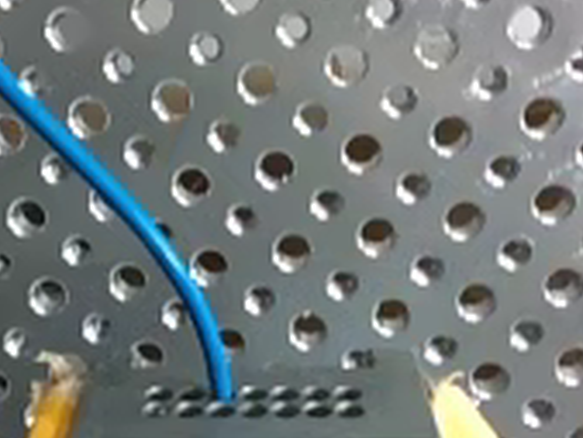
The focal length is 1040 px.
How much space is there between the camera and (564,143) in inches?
9.40

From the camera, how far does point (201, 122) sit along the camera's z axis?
9.39 inches

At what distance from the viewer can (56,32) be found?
23.6 centimetres

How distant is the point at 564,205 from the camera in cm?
24.5

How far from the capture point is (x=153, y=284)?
247mm

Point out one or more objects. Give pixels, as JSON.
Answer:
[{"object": "grey connector", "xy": [253, 436]}, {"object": "blue cable", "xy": [18, 98]}]

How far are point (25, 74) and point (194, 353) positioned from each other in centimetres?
7.7

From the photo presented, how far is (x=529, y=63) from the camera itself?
0.23 metres

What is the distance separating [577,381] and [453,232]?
48 millimetres

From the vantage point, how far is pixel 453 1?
0.763 feet

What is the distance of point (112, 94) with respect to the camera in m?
0.24

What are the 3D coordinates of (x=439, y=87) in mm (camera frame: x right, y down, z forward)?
(33, -29, 236)

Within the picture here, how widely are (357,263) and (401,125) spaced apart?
3.4 cm

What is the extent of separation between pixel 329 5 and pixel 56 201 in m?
0.08

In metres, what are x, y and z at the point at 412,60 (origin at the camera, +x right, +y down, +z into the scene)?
(0.027, -0.035, 0.235)
